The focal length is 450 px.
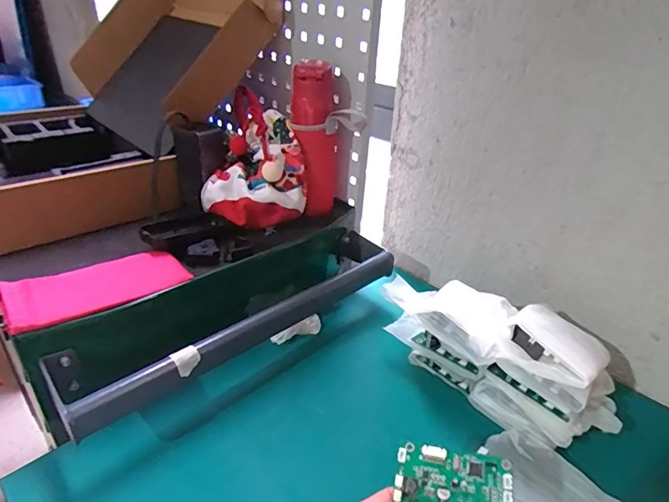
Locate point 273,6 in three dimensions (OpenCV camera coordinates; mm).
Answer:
(-89, -355, 654)

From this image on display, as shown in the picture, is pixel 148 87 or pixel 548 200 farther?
pixel 148 87

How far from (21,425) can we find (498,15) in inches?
62.20

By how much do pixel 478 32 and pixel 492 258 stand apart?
1.004 ft

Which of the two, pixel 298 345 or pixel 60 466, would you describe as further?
pixel 298 345

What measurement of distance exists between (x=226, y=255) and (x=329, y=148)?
230 millimetres

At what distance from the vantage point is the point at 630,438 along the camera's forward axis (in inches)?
20.99

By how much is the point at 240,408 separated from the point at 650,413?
493mm

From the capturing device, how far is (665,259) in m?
0.506

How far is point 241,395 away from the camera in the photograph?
0.538 meters

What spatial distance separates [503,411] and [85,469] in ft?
1.474

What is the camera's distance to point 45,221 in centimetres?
64.4

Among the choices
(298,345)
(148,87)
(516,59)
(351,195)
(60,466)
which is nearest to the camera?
(60,466)

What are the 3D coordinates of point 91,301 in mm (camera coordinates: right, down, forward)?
(-251, 52, 467)

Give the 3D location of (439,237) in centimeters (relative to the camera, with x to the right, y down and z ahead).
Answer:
(17.0, -2.2, 72.9)

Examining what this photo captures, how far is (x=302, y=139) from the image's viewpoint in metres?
0.633

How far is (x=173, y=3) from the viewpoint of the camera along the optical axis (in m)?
0.907

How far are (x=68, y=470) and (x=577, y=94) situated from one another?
26.45 inches

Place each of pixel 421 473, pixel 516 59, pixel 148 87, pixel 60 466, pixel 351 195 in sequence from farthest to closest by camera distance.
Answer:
pixel 148 87 > pixel 351 195 > pixel 516 59 > pixel 60 466 > pixel 421 473

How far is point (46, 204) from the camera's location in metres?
0.606

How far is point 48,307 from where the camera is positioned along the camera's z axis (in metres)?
0.449

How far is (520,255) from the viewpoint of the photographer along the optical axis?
0.631 metres

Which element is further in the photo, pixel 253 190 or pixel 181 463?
pixel 253 190
